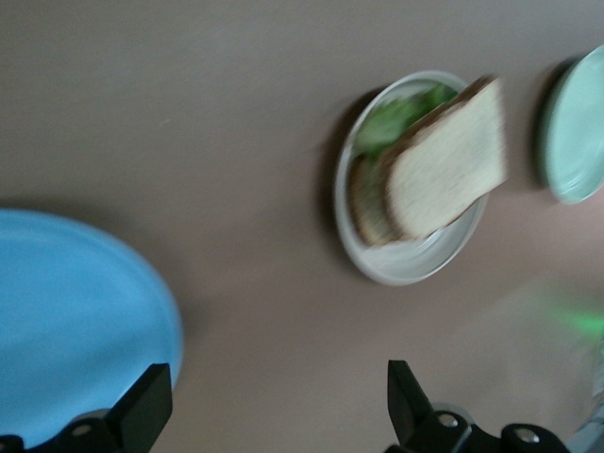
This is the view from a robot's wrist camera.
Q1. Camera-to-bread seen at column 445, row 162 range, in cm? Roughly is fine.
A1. 32 cm

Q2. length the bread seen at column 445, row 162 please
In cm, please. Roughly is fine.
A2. 16 cm

